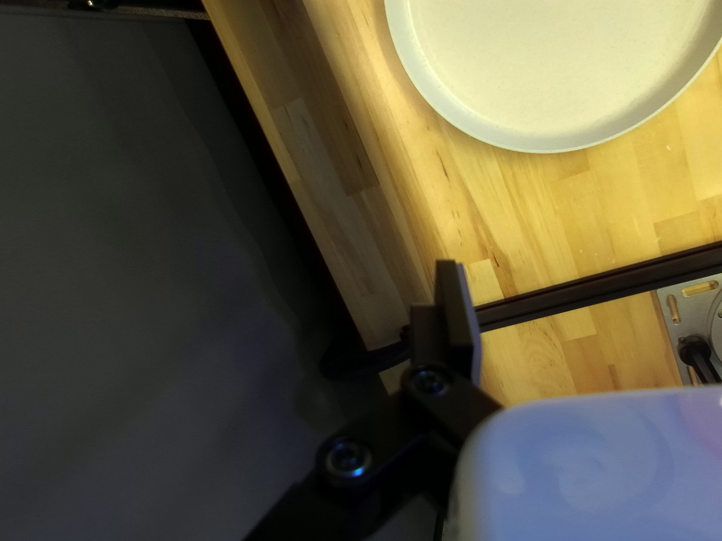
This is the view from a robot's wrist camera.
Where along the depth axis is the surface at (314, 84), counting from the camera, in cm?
46.7
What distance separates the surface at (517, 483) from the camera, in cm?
6.5
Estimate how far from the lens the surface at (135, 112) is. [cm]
51.6
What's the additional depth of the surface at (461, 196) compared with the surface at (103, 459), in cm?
9.3
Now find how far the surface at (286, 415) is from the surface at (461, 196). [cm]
29.8
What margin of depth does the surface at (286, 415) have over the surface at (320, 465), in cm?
48.2
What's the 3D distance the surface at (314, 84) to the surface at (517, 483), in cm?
44.7
